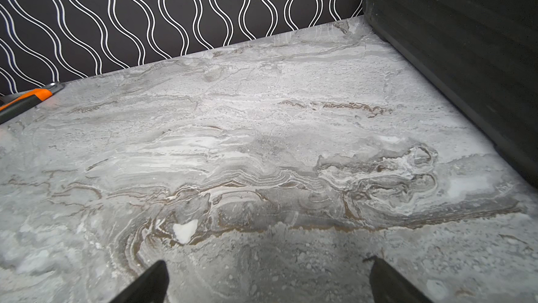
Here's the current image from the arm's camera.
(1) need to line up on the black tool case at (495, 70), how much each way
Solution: right: 16.4 cm, then up: 7.2 cm
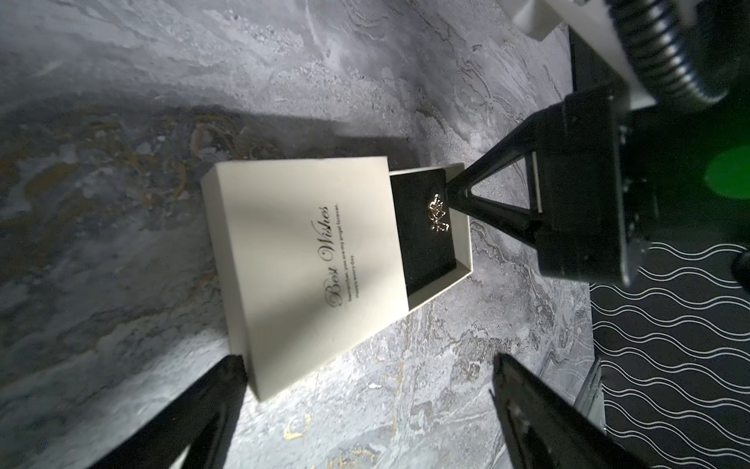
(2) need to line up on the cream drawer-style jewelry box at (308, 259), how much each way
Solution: left: 2.4 cm, then up: 2.9 cm
